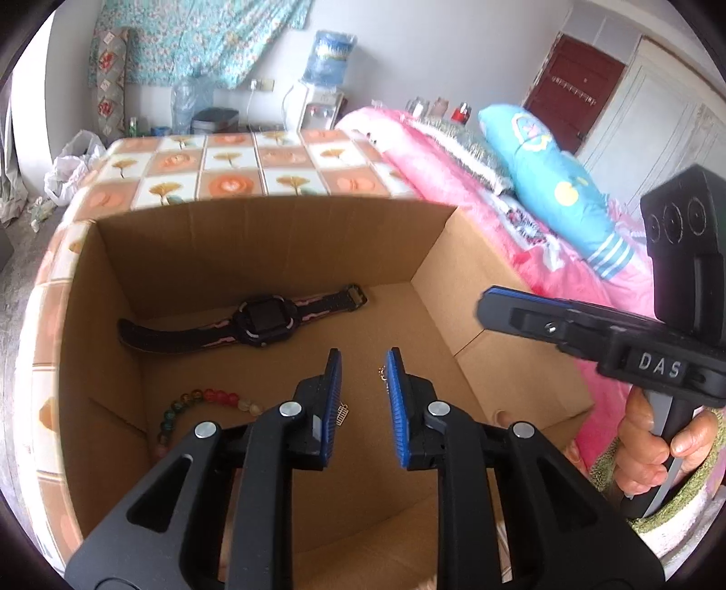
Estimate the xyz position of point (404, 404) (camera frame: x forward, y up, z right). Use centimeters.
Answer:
(8.2, -3.7, 1.3)

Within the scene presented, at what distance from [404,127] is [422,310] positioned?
0.472 m

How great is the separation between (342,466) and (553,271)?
0.439 meters

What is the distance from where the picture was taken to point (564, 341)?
0.100 m

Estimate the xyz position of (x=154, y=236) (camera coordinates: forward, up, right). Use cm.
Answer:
(14.1, 3.4, -13.7)

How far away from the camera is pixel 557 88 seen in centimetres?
167.9

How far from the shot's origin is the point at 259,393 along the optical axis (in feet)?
0.628

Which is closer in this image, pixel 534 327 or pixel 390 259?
pixel 534 327

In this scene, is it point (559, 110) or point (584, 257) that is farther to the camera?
point (559, 110)

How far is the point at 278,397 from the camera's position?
19.4 centimetres

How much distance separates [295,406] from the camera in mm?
78

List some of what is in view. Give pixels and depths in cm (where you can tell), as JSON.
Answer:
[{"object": "open cardboard box", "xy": [272, 245], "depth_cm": 19.8}, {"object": "small gold pendant", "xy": [343, 414]}, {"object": "blue pillow", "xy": [544, 181], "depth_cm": 50.9}, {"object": "black watch", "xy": [261, 320], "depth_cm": 21.5}, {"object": "water dispenser", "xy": [324, 86]}, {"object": "checked sheet", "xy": [236, 168], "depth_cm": 37.3}]

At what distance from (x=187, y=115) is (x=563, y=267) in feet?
5.868

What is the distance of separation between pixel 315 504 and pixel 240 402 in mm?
93

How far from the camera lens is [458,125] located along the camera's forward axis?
0.575 meters

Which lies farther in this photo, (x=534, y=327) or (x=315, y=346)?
(x=315, y=346)

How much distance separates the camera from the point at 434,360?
0.866ft

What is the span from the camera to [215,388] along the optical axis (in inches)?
7.08
